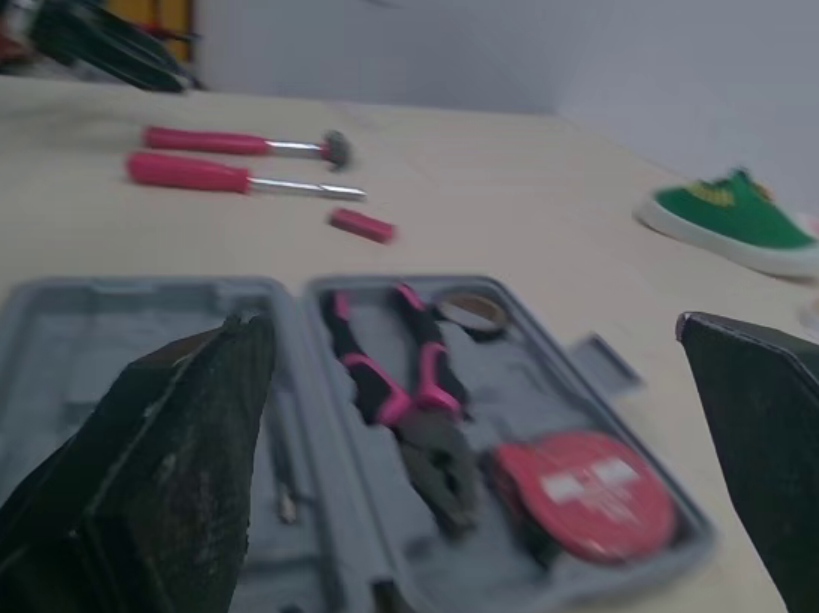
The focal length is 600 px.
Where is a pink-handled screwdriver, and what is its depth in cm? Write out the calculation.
Pixel: (335, 149)
Endpoints: (147, 146), (351, 151)
Span in the image = sqrt((351 - 147)^2 + (151 - 146)^2) = 204 px
Physical span ≈ 17.3 cm
Distance from the camera = focal length * physical span / span in the image = 600 * 17.3 / 204 = 50.9 cm
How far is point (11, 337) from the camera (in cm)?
23.7
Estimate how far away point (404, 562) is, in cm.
18.4
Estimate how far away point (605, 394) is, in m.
0.276
